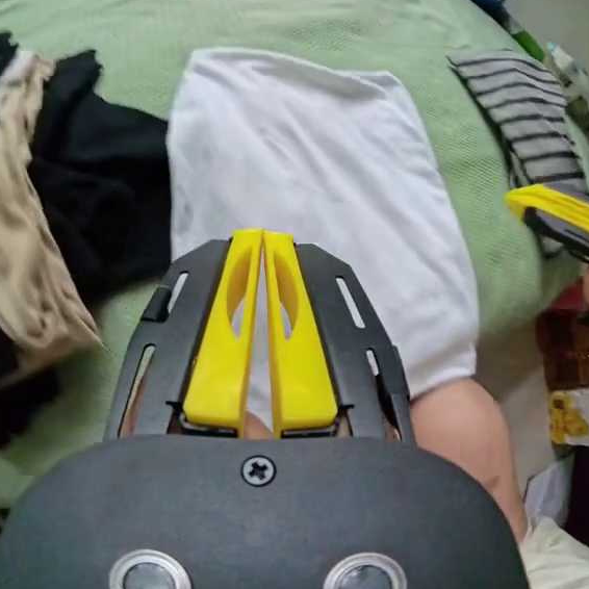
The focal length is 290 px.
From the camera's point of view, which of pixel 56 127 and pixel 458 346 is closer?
pixel 56 127

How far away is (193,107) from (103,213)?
12.7 cm

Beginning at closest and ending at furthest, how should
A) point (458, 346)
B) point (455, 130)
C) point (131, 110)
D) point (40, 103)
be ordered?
point (40, 103)
point (131, 110)
point (458, 346)
point (455, 130)

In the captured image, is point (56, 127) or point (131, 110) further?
point (131, 110)

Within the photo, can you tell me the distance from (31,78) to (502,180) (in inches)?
24.04

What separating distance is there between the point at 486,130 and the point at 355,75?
24.3 centimetres

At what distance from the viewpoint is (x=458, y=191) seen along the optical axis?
0.330m

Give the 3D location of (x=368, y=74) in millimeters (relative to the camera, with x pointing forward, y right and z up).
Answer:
(325, 113, 300)

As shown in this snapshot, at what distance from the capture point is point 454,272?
0.303m

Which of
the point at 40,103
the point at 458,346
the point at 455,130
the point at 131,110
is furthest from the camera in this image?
the point at 455,130

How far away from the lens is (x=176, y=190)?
0.214 m

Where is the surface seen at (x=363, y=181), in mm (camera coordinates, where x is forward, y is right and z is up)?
(292, 76, 118)

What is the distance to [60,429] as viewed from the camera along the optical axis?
0.185 meters

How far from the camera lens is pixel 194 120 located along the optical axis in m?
0.216

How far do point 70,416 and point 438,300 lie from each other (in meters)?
0.366

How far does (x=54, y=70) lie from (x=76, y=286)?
24.5 centimetres

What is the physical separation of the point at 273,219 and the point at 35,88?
26.4 cm

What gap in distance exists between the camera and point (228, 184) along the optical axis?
0.227m

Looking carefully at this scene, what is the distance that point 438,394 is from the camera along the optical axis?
288mm

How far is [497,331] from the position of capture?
0.338 meters

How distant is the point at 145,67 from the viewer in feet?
0.769

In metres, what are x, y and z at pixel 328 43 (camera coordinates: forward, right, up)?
(0.322, 0.060, 0.361)

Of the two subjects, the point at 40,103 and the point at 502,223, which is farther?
the point at 502,223
